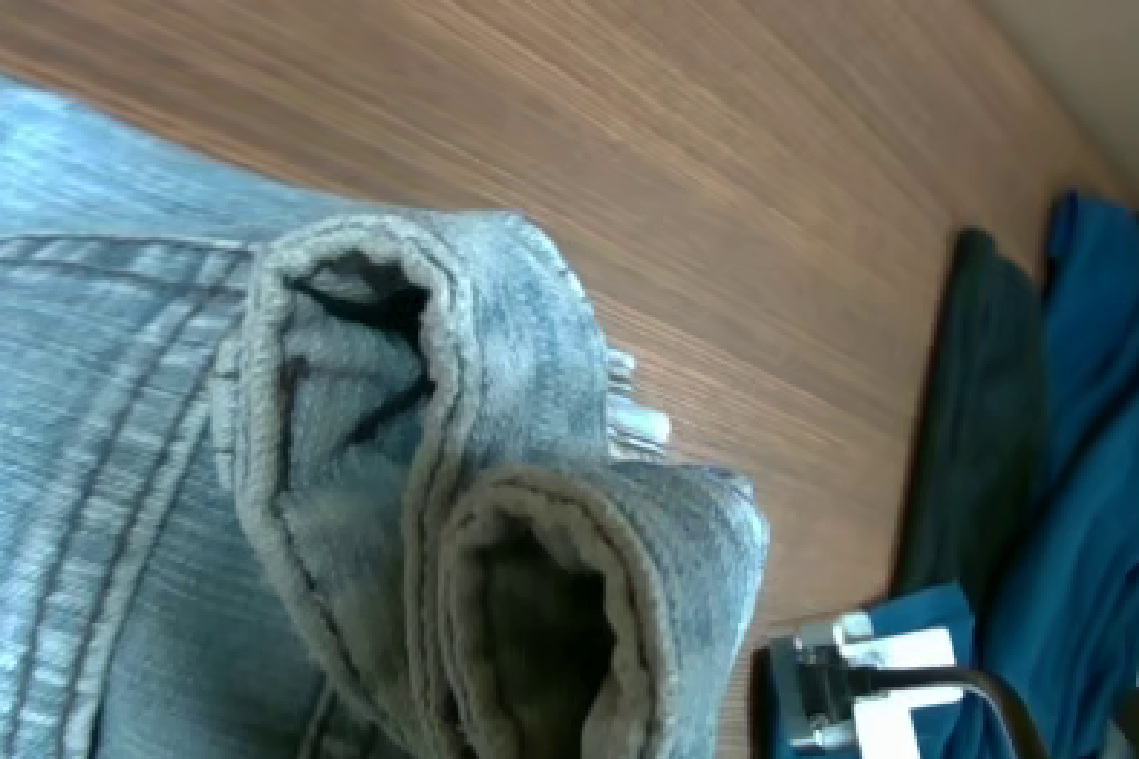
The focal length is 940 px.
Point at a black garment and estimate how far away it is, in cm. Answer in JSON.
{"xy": [984, 393], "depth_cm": 51.4}
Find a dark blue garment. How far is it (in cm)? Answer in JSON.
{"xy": [1068, 613], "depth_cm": 55.5}
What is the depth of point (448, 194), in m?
0.286
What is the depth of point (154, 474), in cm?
20.9
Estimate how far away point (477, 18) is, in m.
0.286
